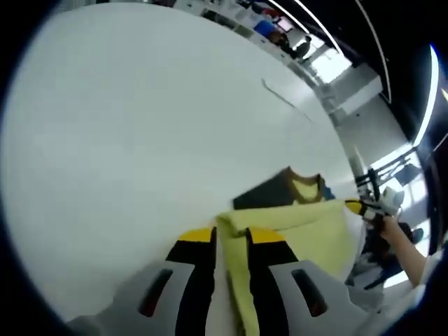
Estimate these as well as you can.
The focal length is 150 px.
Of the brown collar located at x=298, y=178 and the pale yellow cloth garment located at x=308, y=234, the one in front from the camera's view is the pale yellow cloth garment.
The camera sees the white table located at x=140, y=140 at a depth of 13 centimeters.
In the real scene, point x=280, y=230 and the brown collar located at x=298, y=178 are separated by 11 centimeters, point to point.
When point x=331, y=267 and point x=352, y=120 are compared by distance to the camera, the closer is point x=331, y=267.
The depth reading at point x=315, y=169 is 32 centimeters.
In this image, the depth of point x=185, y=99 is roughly 18 centimeters.
